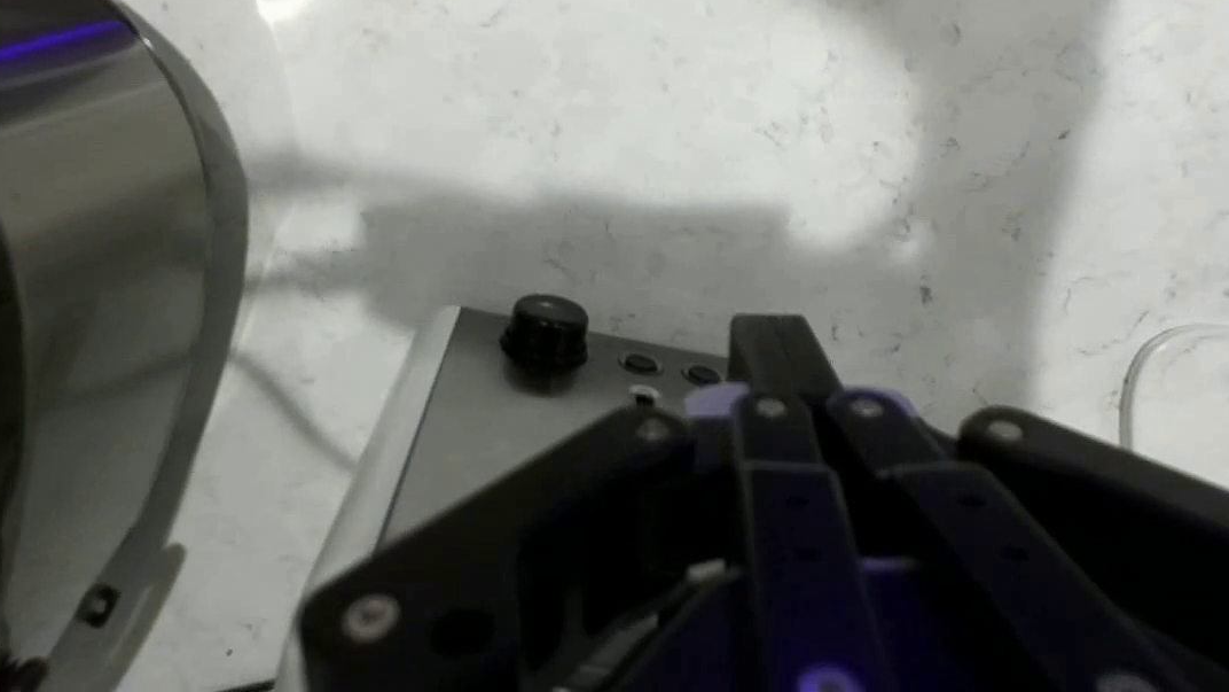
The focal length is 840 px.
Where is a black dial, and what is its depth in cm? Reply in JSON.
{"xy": [545, 333], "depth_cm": 27.2}
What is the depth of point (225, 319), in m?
0.323
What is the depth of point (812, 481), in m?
0.101
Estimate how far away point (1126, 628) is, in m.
0.075
